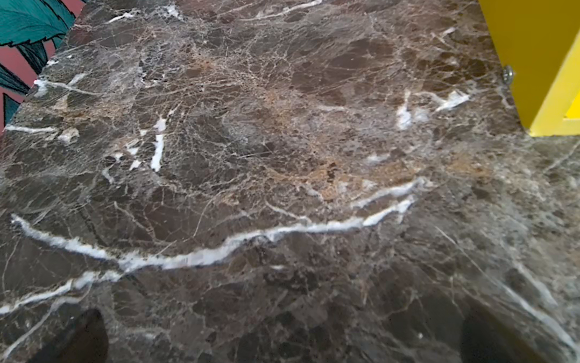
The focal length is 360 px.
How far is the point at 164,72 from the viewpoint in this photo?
256 mm

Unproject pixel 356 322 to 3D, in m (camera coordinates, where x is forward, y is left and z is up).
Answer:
(0.159, -0.027, -0.052)

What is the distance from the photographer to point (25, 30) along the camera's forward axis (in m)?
0.33

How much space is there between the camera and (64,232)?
204 mm

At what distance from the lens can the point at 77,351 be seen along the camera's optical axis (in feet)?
0.29

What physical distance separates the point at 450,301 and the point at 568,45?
0.11 meters

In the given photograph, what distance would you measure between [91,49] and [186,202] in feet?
0.59

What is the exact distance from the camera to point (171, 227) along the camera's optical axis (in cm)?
19.4

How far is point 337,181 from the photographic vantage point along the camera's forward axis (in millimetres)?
190

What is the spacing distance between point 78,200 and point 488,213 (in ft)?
0.71

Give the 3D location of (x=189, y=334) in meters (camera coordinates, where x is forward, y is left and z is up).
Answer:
(0.168, 0.044, -0.060)

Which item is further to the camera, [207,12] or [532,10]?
[207,12]

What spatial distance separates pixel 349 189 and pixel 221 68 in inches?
4.94

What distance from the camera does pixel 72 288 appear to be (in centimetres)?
18.7

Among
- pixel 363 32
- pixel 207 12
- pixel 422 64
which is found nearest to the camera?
pixel 422 64

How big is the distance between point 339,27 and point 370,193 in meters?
0.12

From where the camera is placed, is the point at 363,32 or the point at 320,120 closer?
the point at 320,120

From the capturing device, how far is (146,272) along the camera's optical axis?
0.607ft

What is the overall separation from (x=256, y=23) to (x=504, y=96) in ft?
0.57

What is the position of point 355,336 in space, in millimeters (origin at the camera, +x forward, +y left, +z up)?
(156, -26, -56)

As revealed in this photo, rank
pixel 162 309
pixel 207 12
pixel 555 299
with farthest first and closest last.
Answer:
pixel 207 12 > pixel 162 309 > pixel 555 299

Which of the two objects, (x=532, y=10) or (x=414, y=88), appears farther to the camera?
(x=414, y=88)

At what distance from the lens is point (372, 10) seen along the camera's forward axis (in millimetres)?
248
